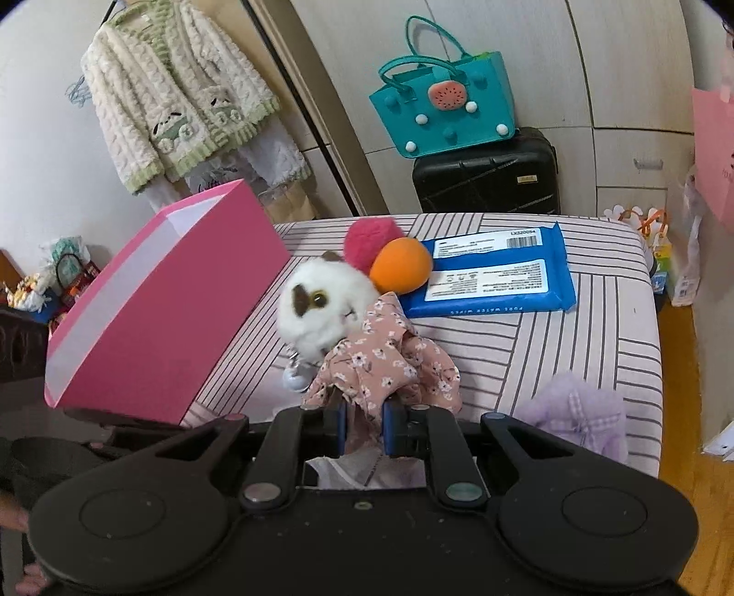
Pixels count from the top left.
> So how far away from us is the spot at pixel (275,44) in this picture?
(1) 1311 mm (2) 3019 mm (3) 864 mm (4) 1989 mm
3
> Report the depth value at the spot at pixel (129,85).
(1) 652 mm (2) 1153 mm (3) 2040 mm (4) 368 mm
1
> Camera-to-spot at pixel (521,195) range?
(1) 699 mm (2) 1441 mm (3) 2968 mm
1
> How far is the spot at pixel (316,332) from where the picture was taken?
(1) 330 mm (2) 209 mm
2
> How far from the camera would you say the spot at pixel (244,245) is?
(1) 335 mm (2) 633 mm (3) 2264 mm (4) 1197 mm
1
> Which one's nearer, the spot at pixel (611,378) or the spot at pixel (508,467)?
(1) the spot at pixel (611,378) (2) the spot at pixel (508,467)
2
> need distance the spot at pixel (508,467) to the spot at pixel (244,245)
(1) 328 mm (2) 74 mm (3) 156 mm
1
